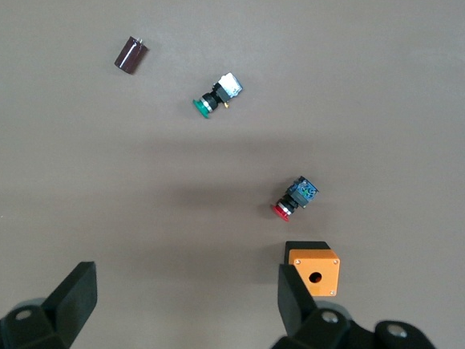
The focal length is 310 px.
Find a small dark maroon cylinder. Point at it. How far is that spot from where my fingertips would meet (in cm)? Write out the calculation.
Where the fingertips would meet: pixel (190, 270), depth ≈ 16.4 cm
Small dark maroon cylinder: pixel (131, 56), depth ≈ 48.1 cm
Ahead = object depth − fingertip depth = 48.1 − 16.4 = 31.7 cm
Right of the fingertips ≈ -11.3 cm
Down from the fingertips ≈ -21.7 cm
Total distance = √(ahead² + right² + down²) = √(31.7² + (-11.3)² + (-21.7)²) = 40.0 cm
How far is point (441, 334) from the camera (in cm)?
61.1
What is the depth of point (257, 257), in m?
0.58
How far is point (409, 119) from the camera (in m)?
0.53
